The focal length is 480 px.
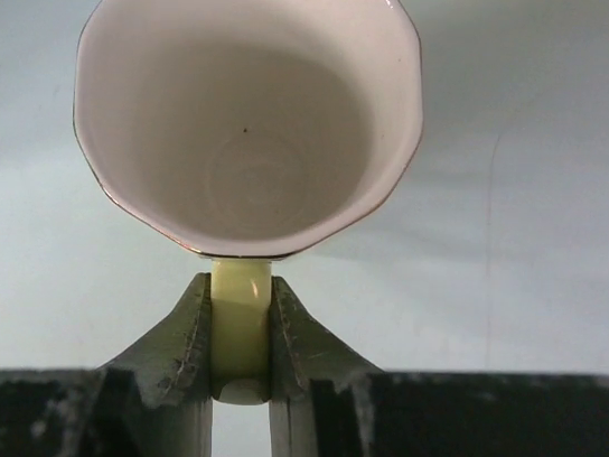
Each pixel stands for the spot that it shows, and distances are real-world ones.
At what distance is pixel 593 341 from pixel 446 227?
8.0 centimetres

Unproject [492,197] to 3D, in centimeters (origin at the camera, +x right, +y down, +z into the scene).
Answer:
(8.3, -1.4, 22.9)

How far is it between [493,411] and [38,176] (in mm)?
255

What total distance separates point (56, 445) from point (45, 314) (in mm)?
240

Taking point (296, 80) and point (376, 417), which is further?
point (296, 80)

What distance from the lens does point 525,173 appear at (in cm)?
22.9

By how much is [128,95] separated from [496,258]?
0.582ft

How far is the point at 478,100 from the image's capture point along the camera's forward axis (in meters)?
0.229

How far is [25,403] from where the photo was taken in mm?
31

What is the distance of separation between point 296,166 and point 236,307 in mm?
65

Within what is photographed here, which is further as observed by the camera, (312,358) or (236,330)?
(236,330)

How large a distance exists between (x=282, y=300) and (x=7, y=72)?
0.218 metres

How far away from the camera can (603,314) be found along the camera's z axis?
22.8 cm

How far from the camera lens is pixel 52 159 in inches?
9.28

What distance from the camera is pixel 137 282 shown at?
0.234 meters

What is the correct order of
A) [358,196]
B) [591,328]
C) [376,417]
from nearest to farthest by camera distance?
1. [376,417]
2. [358,196]
3. [591,328]

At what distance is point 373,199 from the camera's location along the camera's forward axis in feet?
0.355

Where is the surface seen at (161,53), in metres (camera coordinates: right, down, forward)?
(-0.038, -0.047, 0.124)

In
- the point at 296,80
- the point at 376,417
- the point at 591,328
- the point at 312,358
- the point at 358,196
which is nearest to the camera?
the point at 376,417

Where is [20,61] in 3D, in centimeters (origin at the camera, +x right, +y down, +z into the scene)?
(-15.0, -8.9, 23.6)

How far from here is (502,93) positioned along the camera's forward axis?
229 millimetres

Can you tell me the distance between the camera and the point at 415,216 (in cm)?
23.0

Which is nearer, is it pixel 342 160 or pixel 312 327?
pixel 312 327
